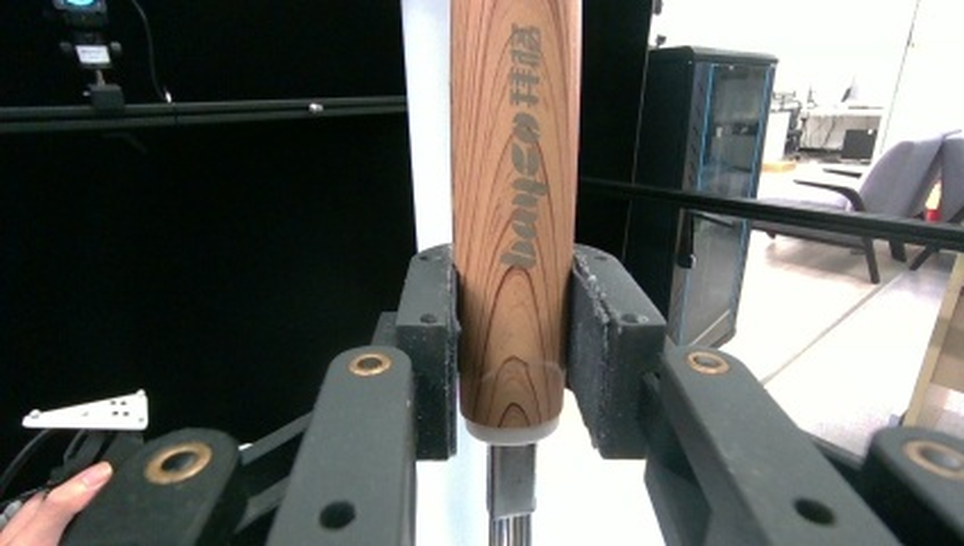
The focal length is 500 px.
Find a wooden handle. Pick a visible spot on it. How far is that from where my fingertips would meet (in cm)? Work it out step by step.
Where the fingertips would meet: at (520, 301), depth: about 11.2 cm
Wooden handle: at (512, 35), depth: about 8.4 cm
Forward = object depth - fingertip depth = 8.4 - 11.2 = -2.8 cm
Right of the fingertips: about -0.3 cm
Down from the fingertips: about -4.7 cm
Total distance = sqrt(forward^2 + right^2 + down^2) = sqrt((-2.8)^2 + (-0.3)^2 + (-4.7)^2) = 5.5 cm
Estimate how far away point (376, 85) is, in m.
1.178
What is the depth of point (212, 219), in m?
1.015
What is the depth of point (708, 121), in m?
1.457
